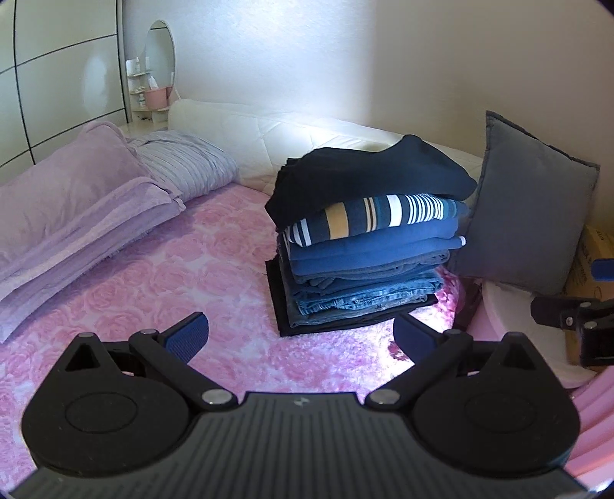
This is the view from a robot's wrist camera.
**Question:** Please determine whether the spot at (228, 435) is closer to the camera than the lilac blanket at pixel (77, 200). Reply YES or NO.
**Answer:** YES.

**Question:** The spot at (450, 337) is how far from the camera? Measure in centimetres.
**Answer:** It's roughly 9.0 centimetres from the lens.

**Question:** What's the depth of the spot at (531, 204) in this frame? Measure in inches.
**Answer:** Roughly 20.4 inches from the viewpoint.

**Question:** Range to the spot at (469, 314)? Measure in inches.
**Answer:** It's about 27.9 inches away.

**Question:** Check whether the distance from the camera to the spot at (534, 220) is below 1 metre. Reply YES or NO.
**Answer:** YES.

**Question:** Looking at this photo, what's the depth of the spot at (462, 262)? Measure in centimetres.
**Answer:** 65.3 centimetres from the camera.

